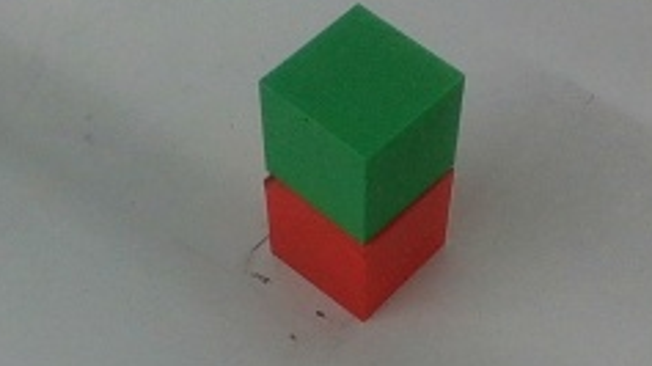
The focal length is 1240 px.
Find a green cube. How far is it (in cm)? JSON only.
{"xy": [361, 97], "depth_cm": 41.2}
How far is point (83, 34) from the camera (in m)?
0.581
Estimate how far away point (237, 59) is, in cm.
57.0
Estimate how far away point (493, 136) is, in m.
0.540
